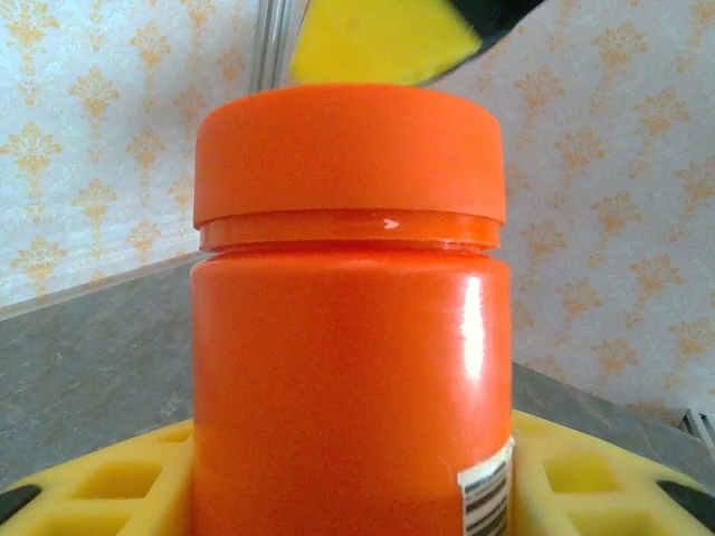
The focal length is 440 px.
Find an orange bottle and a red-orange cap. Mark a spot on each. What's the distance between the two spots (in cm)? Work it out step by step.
Orange bottle: pixel (353, 360), depth ≈ 5.1 cm
Red-orange cap: pixel (363, 145), depth ≈ 5.2 cm
Difference across the image ≈ 2.5 cm
Depth difference = 5.2 - 5.1 = 0.1 cm
Distance = √(difference across the image² + depth difference²) = √(2.5² + 0.1²) = 2.5 cm
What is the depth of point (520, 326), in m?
0.64
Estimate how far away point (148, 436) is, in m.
0.08
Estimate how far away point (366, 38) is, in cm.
12.5
